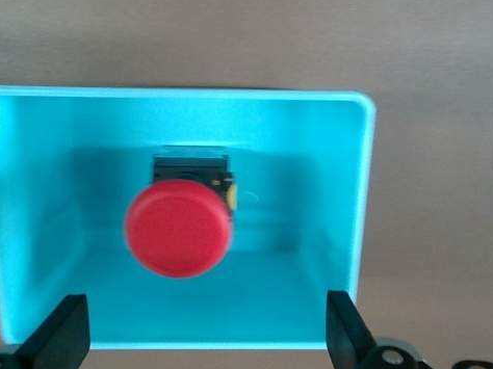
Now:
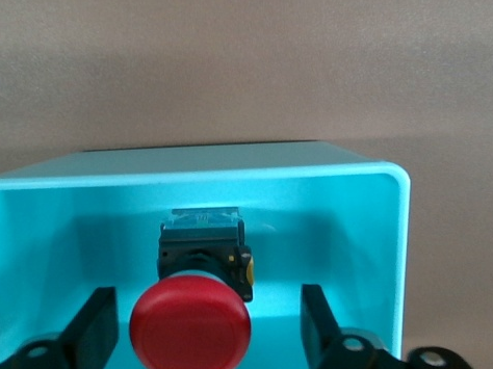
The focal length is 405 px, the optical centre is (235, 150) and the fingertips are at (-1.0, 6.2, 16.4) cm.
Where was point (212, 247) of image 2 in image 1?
[200, 171]
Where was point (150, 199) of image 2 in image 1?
[144, 133]
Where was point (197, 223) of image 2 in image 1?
[186, 155]
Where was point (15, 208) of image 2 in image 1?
[25, 119]
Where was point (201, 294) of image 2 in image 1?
[189, 195]
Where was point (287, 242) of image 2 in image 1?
[265, 184]
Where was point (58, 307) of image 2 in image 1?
[57, 217]
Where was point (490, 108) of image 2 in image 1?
[453, 71]
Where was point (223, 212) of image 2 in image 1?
[210, 149]
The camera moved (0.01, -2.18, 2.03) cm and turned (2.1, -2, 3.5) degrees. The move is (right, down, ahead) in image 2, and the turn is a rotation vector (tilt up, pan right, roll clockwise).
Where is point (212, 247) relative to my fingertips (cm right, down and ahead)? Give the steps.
Same point in image 1: (200, 171)
Lens distortion: small
Without the rotation = (200, 171) rotated by (-2.1, 2, -3.5) degrees = (216, 188)
Parallax in y = 188 - 247 = -59 px
Pixels from centre = 188 - 150 = 38 px
Depth = (focal length * move down - pixels from centre * move ahead) / parallax = (405 * (-2.18) - 38 * 2.03) / (-59) = (-882.9 - 77.14) / (-59) = -960.04 / (-59) = 16.3 cm
Right of the camera = (x - centre x) * depth / focal length = (212 - 235) * 16.3 / 405 = -0.9 cm
Down from the camera = (y - centre y) * depth / focal length = (247 - 150) * 16.3 / 405 = 3.9 cm
From the fingertips = (right, down, depth) - fingertips = (-0.9, 3.9, 16.3) - (-1.0, 6.2, 16.4) = (0.1, -2.3, -0.1) cm
If I closed now, would that point be between the fingertips? no
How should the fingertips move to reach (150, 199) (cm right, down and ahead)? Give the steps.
Same point in image 1: (144, 133)
Lens distortion: small
Without the rotation = (144, 133) rotated by (-2.1, 2, -3.5) degrees = (158, 153)
Parallax in y = 153 - 199 = -46 px
Pixels from centre = 153 - 150 = 3 px
Depth = (focal length * move down - pixels from centre * move ahead) / parallax = (405 * (-2.18) - 3 * 2.03) / (-46) = (-882.9 - 6.09) / (-46) = -888.99 / (-46) = 19.3 cm
Right of the camera = (x - centre x) * depth / focal length = (150 - 235) * 19.3 / 405 = -4.1 cm
Down from the camera = (y - centre y) * depth / focal length = (199 - 150) * 19.3 / 405 = 2.3 cm
From the fingertips = (right, down, depth) - fingertips = (-4.1, 2.3, 19.3) - (-1.0, 6.2, 16.4) = (-3.1, -3.9, 2.9) cm
If I closed now, would that point be between the fingertips? no
